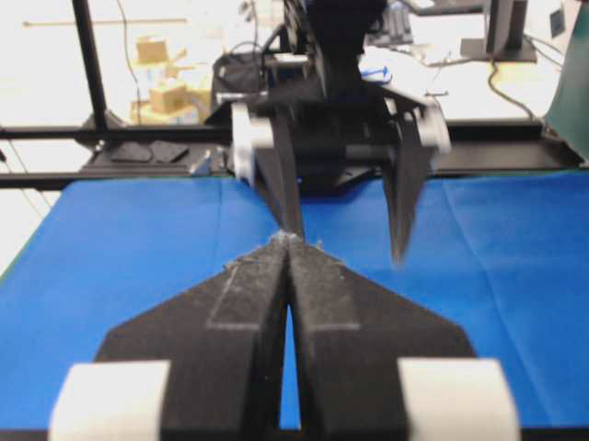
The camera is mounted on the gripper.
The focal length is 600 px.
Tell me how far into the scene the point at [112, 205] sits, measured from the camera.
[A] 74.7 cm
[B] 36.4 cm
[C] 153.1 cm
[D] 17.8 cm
[A] 74.7 cm
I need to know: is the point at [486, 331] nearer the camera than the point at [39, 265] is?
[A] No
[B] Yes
[B] Yes
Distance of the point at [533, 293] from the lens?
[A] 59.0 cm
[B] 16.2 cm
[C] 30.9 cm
[A] 59.0 cm
